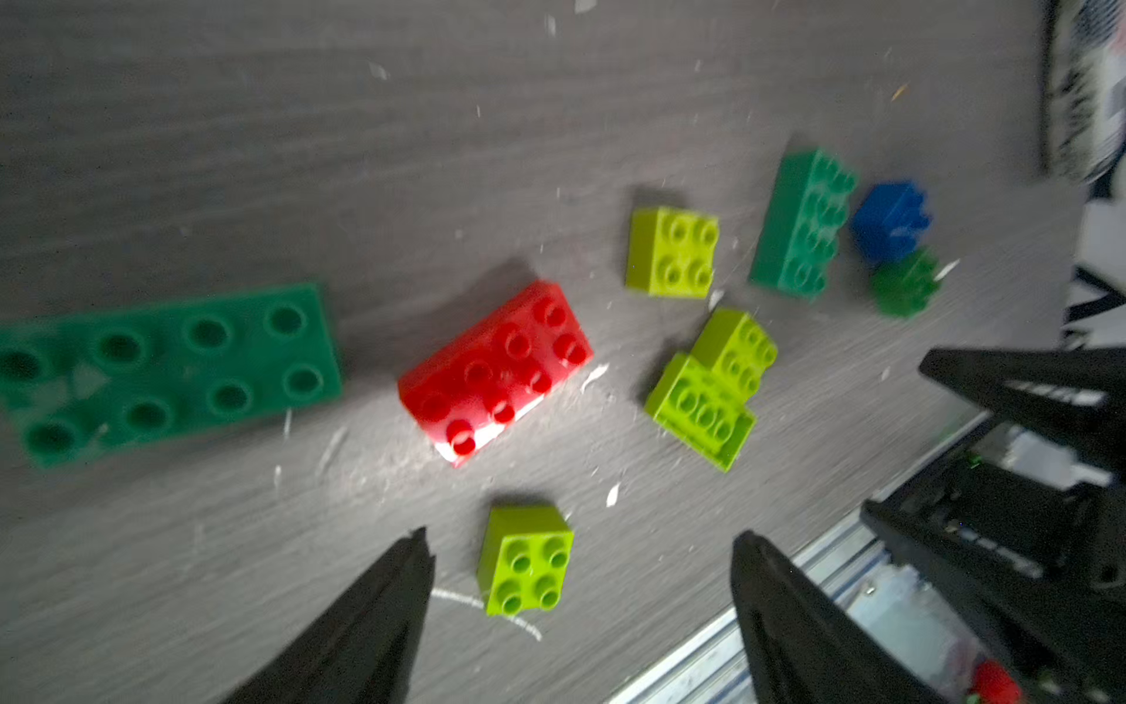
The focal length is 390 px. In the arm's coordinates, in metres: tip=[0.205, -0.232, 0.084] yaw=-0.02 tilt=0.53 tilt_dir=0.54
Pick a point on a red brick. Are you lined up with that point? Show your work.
Red brick: at (496, 365)
Going straight down, the gripper lands at: (492, 437)
Gap right in the image ≈ -0.003 m
Gap up in the image ≈ 0.033 m
Image right, in the arm's axes = (cos(yaw), sin(yaw)) = (cos(-0.02), sin(-0.02)) = (1.000, -0.020)
Image up, in the arm's axes = (-sin(yaw), cos(yaw)) = (0.020, 1.000)
Move = gap right * image right + gap up * image up = -0.003 * (1.000, -0.020) + 0.033 * (0.020, 1.000) = (-0.002, 0.033) m
New position = tip + move = (0.205, -0.232) + (-0.002, 0.033) = (0.203, -0.199) m
Length of the move = sqrt((-0.002)^2 + 0.033^2) = 0.033 m
Lined up (within 0.02 m)? 0.033 >= 0.02, so no
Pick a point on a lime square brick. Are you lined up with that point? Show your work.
Lime square brick: at (526, 561)
Going straight down, the gripper lands at: (492, 437)
Gap right in the image ≈ 0.007 m
Gap up in the image ≈ -0.043 m
Image right, in the arm's axes = (cos(yaw), sin(yaw)) = (cos(-0.02), sin(-0.02)) = (1.000, -0.020)
Image up, in the arm's axes = (-sin(yaw), cos(yaw)) = (0.020, 1.000)
Move = gap right * image right + gap up * image up = 0.007 * (1.000, -0.020) + (-0.043) * (0.020, 1.000) = (0.006, -0.043) m
New position = tip + move = (0.205, -0.232) + (0.006, -0.043) = (0.211, -0.275) m
Length of the move = sqrt(0.006^2 + (-0.043)^2) = 0.043 m
Lined up (within 0.02 m)? 0.043 >= 0.02, so no
